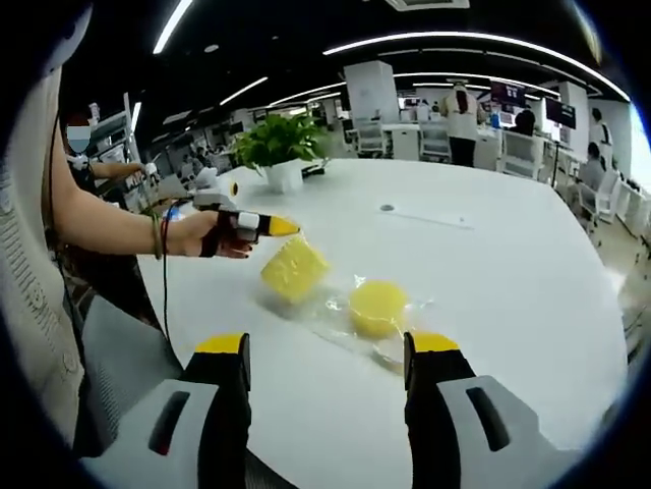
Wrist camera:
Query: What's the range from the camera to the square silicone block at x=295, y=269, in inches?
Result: Around 13.2 in.
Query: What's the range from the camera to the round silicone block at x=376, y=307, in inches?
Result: Around 10.6 in.
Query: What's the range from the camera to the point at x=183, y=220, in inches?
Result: Around 11.3 in.
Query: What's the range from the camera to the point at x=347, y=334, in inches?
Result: Around 11.1 in.
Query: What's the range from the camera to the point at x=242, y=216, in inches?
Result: Around 12.1 in.
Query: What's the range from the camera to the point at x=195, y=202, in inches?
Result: Around 11.9 in.
